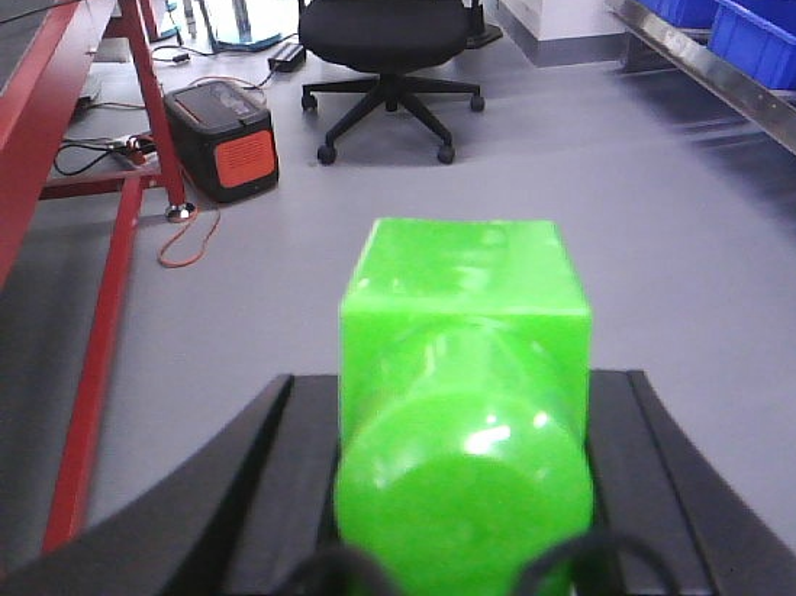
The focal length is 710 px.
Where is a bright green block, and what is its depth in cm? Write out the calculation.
Location: (464, 337)
Edges: (340, 406), (587, 406)
Span in the image = 587 - 340 = 247 px
True span ≈ 3.3 cm
Depth = focal length * true span / span in the image = 710 * 3.3 / 247 = 9.5 cm
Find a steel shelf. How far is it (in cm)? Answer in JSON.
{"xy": [783, 118], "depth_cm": 182.9}
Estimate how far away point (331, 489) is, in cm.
8.9
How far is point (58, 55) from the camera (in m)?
1.055
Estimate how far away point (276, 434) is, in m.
0.100
